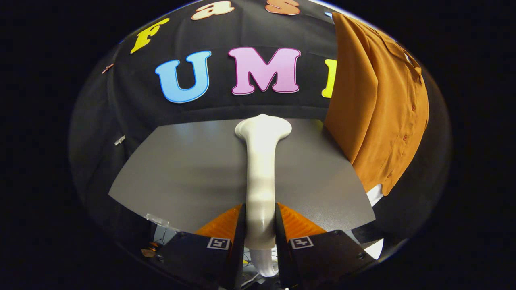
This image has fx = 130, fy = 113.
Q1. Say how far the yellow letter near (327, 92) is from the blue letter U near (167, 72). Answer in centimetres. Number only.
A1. 92.5

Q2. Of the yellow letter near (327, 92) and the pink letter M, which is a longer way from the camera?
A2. yellow letter

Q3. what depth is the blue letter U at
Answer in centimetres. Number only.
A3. 43.3

